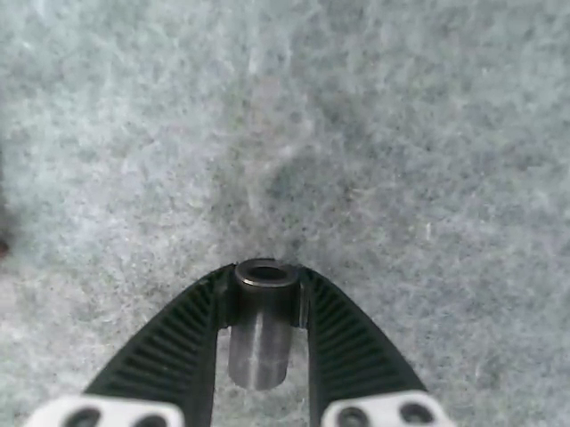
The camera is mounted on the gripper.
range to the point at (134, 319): 131 mm.
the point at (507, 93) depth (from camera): 108 mm.
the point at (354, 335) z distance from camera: 93 mm.
